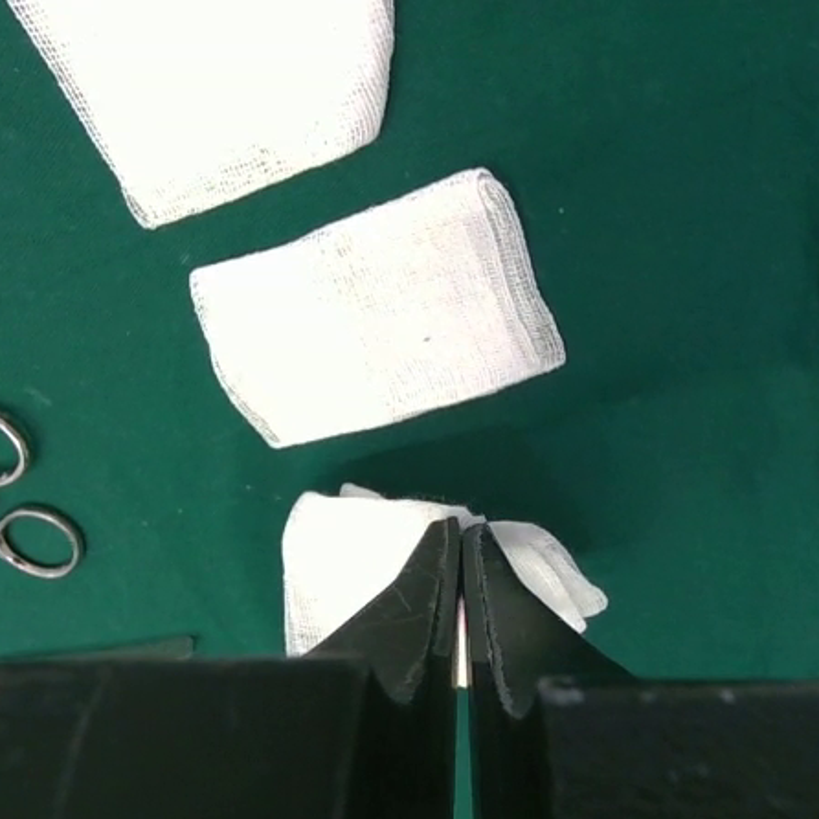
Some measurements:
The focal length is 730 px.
Q: How far do the fingertips need to slide left or right to match up with the white gauze seen at (399, 313) in cm?
A: left 1.4 cm
Q: From where this photo was taken, how far away is the white gauze seen at (399, 313) in cm?
A: 15.8 cm
